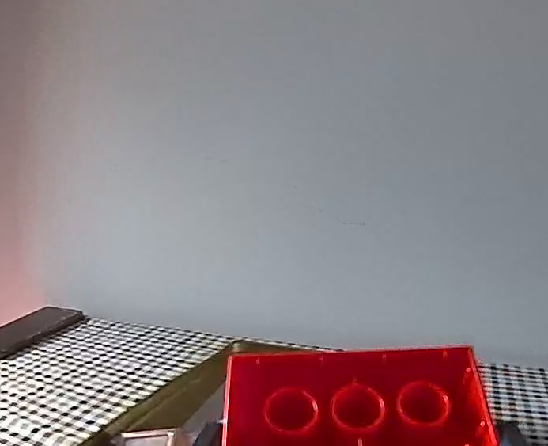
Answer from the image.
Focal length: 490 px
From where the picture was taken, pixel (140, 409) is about two hundred seventy millimetres away.
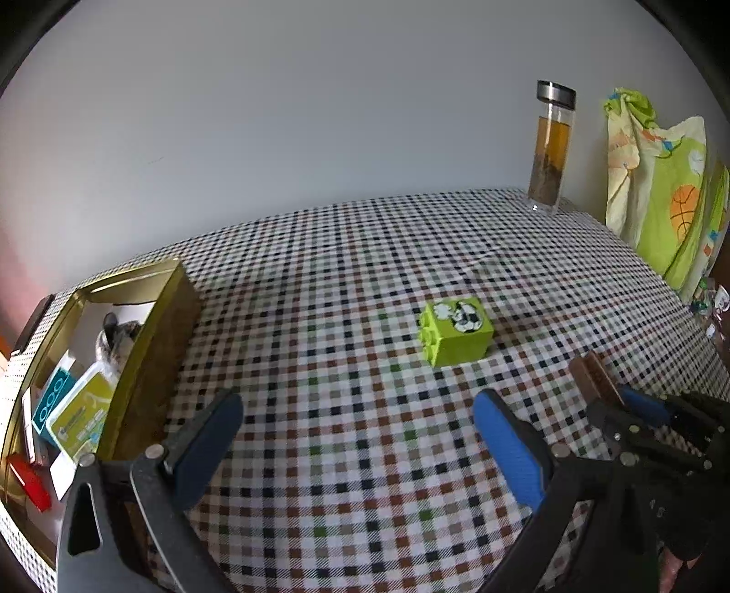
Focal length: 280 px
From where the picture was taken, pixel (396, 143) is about three hundred thirty-eight millimetres away.
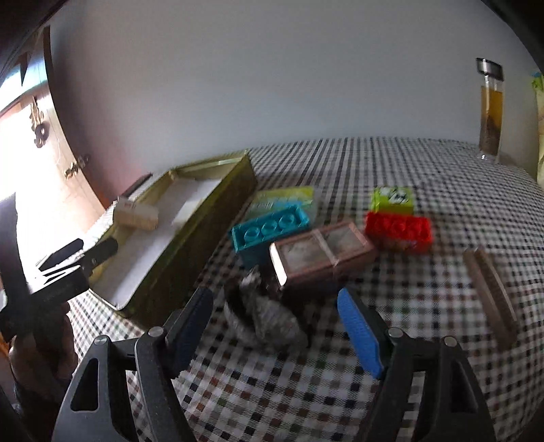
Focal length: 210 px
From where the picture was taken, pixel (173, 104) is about four hundred fifty-two millimetres away.
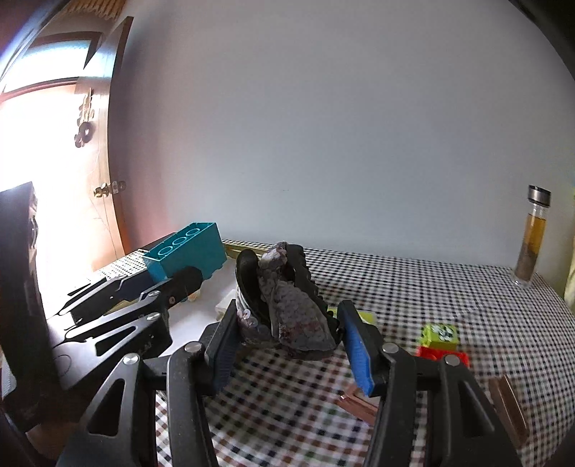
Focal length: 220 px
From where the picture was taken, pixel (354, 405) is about one hundred thirty-four millimetres away.
